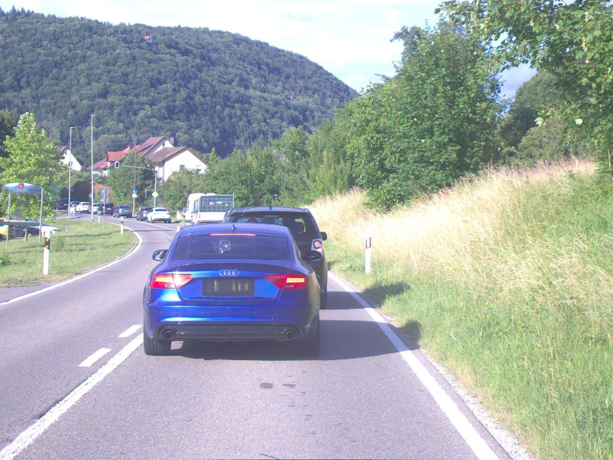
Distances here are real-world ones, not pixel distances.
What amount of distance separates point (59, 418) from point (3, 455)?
5.25 feet

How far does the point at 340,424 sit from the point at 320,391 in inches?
65.5

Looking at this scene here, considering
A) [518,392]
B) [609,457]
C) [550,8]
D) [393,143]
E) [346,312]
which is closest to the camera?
[609,457]

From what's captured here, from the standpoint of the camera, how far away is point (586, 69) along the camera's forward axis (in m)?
23.1

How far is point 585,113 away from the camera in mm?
23579

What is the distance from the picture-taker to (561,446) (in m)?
7.99

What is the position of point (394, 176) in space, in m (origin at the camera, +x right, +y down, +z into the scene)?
(4.05, -2.46, 60.36)

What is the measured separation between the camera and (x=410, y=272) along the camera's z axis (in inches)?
1062

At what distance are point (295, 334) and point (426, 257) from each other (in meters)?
16.3

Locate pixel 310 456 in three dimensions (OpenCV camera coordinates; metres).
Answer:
(0.03, 1.39, 8.12)

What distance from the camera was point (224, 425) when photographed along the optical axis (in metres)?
9.23

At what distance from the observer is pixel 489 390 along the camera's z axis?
11.0 m

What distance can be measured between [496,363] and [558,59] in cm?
1048

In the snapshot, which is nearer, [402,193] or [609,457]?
[609,457]

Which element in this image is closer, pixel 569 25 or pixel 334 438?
pixel 334 438

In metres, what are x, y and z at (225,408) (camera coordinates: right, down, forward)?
(-0.62, 1.36, 10.08)

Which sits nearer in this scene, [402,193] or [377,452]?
[377,452]

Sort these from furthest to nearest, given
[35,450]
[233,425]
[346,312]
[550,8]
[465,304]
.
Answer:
[550,8] > [346,312] > [465,304] > [233,425] > [35,450]

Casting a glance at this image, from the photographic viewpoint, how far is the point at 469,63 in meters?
52.7

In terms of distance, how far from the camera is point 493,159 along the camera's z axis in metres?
53.4

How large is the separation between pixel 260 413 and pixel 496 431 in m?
1.77

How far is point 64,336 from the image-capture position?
15629 mm

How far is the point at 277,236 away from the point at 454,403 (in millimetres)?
3636
